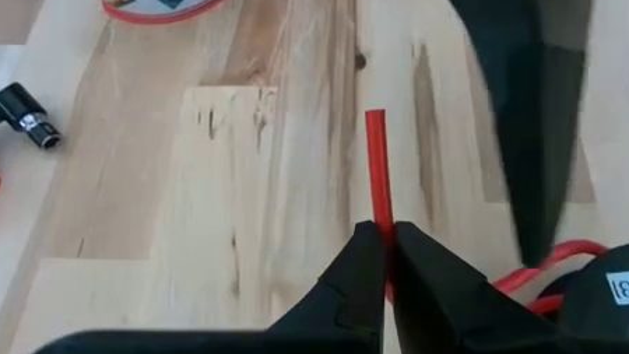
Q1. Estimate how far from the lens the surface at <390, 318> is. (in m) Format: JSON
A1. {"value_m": 0.16}

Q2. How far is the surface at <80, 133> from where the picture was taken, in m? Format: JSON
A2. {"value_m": 0.21}

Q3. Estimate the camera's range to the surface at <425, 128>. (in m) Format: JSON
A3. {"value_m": 0.19}

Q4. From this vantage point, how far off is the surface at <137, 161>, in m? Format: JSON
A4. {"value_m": 0.20}

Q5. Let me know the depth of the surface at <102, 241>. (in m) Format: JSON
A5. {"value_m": 0.18}

